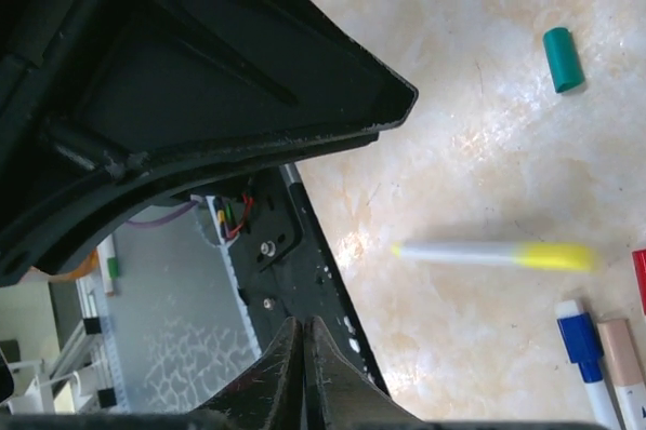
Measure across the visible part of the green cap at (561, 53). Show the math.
Physical size ≈ 3.2 cm
Endpoints: (555, 28), (570, 88)
Apparent size = √((570 − 555)² + (88 − 28)²) = 62 px
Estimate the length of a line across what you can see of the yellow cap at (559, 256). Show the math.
Physical size ≈ 3.8 cm
Endpoints: (519, 254), (595, 258)
Apparent size = √((595 − 519)² + (258 − 254)²) = 76 px
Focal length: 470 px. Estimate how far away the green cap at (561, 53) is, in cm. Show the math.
Distance from the camera = focal length × physical size / apparent size = 470 × 3.2 / 62 = 24.3 cm
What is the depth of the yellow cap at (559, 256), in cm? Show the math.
Distance from the camera = focal length × physical size / apparent size = 470 × 3.8 / 76 = 23.5 cm
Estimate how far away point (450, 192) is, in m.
0.292
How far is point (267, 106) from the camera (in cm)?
12.3
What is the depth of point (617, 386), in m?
0.221
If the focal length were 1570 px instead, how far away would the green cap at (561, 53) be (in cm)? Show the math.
Distance from the camera = focal length × physical size / apparent size = 1570 × 3.2 / 62 = 81.0 cm
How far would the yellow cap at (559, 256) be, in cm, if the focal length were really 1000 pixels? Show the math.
Distance from the camera = focal length × physical size / apparent size = 1000 × 3.8 / 76 = 50.0 cm
